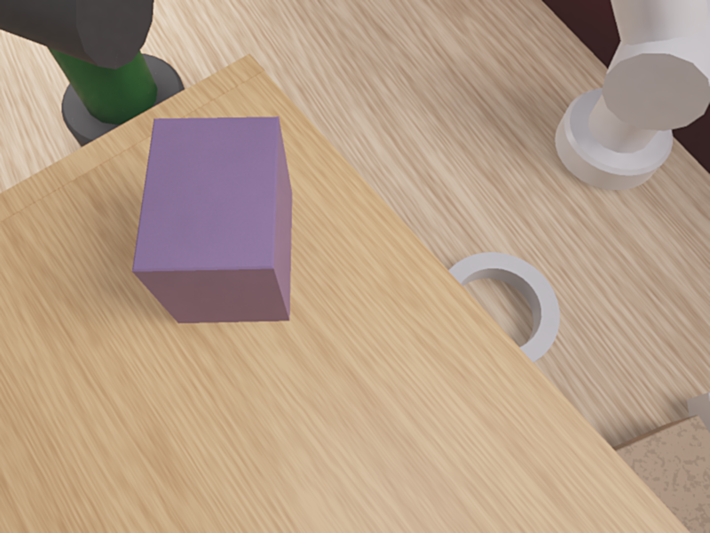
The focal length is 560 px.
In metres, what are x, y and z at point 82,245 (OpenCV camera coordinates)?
(-0.142, -0.011, 0.295)

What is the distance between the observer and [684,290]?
527mm

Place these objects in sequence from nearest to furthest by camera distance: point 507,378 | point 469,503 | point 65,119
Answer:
point 469,503 < point 507,378 < point 65,119

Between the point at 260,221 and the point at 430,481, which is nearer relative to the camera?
the point at 260,221

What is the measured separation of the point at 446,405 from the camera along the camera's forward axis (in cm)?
26.4

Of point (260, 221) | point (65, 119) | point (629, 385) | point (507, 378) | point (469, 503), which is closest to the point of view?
point (260, 221)

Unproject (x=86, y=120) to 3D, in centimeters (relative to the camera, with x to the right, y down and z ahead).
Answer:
(-26.3, -14.3, 55.4)

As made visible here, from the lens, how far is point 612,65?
0.460 meters

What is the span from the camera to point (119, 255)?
0.293 metres

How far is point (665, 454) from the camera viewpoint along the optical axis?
41.9 centimetres

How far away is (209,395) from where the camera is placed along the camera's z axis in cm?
26.5

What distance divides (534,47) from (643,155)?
18.8 cm

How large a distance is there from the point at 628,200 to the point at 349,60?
1.089 feet

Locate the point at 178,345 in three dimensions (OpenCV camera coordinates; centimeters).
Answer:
(-8.6, 3.8, 27.4)

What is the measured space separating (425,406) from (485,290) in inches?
10.98

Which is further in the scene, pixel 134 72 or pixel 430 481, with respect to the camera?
pixel 134 72

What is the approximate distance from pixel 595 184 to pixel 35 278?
19.50 inches

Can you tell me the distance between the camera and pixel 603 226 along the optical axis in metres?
0.552

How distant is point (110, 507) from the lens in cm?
24.5

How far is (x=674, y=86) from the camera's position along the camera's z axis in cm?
44.2

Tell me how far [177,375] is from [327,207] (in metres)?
0.115

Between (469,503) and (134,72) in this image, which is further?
(134,72)

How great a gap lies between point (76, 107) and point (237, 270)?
441 mm
